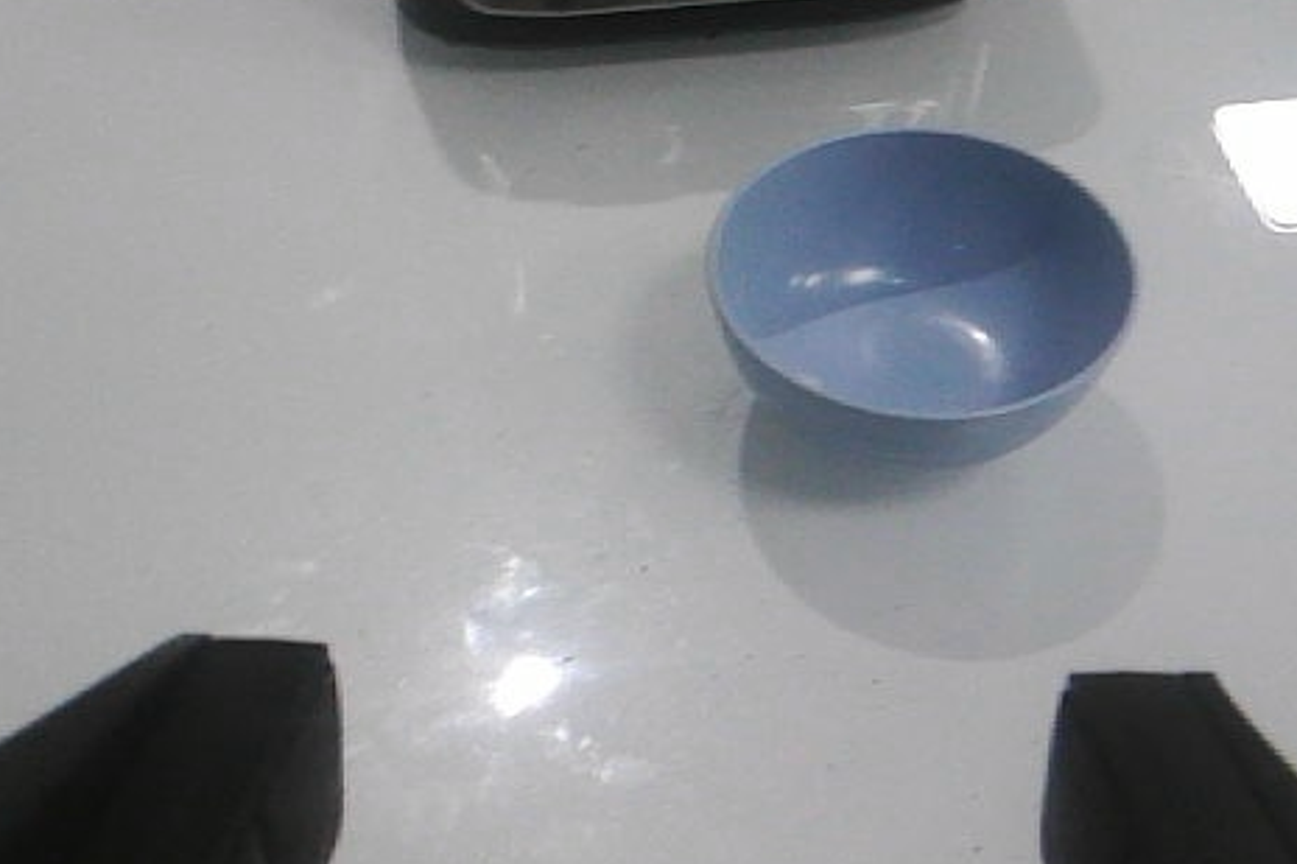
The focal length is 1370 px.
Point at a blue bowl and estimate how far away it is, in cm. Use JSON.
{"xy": [918, 286], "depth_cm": 48.8}
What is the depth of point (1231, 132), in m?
0.568
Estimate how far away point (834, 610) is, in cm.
41.4
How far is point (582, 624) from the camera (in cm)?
41.1
